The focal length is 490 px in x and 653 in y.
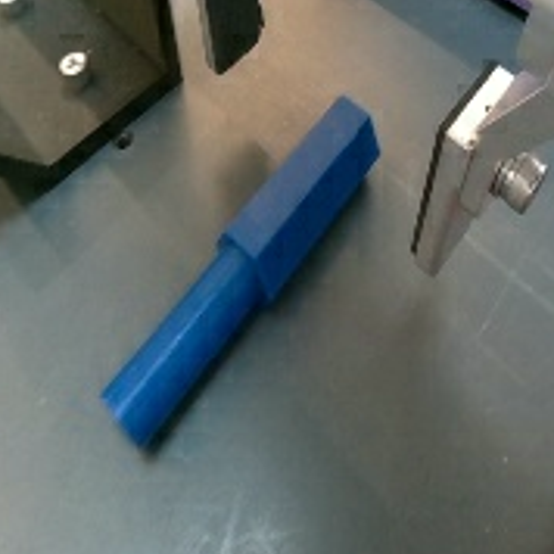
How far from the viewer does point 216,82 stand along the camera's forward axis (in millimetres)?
190

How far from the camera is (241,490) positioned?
12.6 centimetres

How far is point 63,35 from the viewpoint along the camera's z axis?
0.19 metres

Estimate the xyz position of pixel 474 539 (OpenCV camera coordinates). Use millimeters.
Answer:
(48, 48, 118)

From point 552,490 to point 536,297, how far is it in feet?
0.14

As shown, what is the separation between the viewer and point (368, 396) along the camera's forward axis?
0.13 m

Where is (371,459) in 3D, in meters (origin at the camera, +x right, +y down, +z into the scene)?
(0.025, 0.035, 0.127)

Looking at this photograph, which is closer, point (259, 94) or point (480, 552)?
point (480, 552)

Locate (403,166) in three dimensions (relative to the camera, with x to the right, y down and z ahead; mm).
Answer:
(45, -29, 168)

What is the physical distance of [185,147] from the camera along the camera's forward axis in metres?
0.18

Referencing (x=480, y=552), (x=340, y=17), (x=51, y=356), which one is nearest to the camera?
(x=480, y=552)

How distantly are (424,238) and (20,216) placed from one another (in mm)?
131

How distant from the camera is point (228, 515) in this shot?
0.12 metres

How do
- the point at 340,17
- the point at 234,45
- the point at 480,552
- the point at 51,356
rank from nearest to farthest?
the point at 480,552
the point at 51,356
the point at 234,45
the point at 340,17

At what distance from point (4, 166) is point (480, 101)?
0.14m

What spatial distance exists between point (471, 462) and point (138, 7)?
0.16m

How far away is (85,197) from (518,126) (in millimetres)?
136

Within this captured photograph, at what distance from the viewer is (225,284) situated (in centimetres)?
13.2

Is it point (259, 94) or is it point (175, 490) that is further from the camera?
point (259, 94)

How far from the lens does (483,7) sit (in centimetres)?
20.5

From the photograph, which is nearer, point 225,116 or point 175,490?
point 175,490

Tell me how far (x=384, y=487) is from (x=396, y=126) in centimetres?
9.9

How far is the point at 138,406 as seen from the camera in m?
0.12
